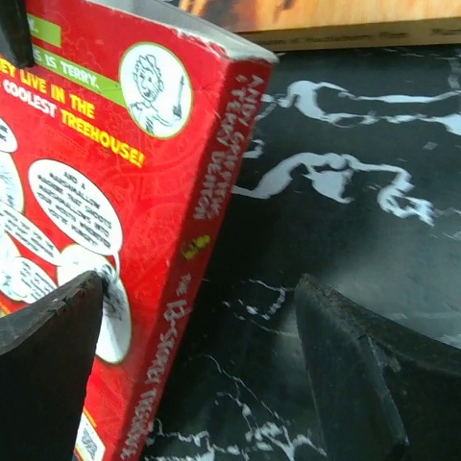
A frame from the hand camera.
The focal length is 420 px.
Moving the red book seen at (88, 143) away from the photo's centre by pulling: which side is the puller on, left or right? Left.
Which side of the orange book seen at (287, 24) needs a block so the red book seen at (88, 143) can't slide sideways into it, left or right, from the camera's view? Left.
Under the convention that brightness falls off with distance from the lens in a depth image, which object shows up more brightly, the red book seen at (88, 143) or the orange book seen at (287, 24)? The red book.
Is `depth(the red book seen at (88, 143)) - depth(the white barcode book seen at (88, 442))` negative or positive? Negative.
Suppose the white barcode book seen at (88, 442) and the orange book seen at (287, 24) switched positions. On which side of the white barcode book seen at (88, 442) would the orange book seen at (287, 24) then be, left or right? Left.
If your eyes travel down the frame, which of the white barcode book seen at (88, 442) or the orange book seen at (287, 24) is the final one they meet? The white barcode book.
